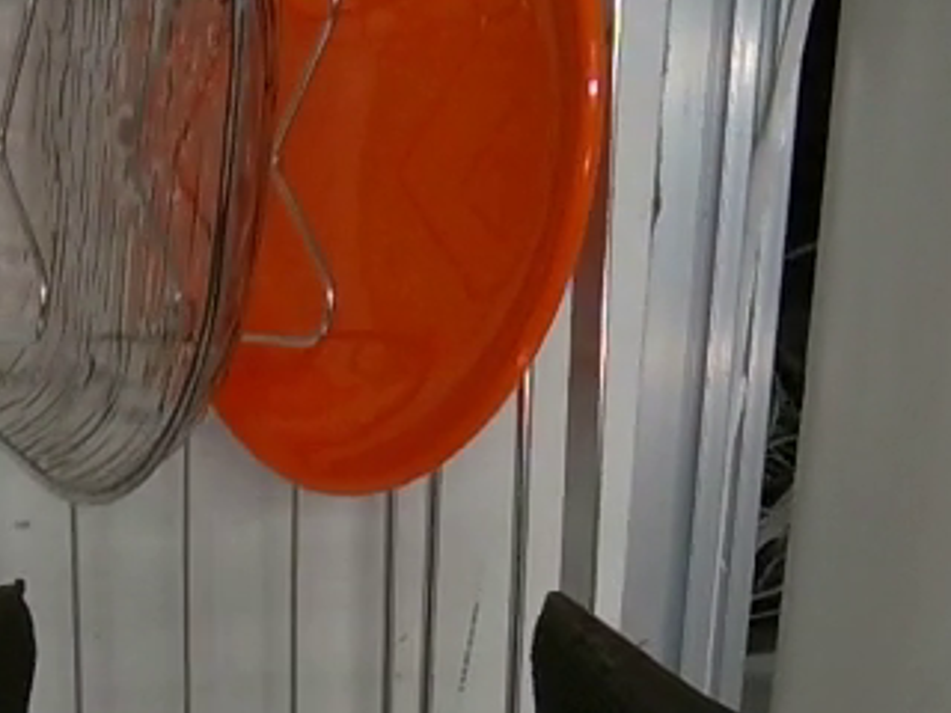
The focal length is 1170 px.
Side of the orange plate at (450, 129) with respect to the end effector: left or right?
Answer: right
how far in front of the tool tip is the orange plate at (450, 129), along the approach
In inches, please.
Answer: 4.6
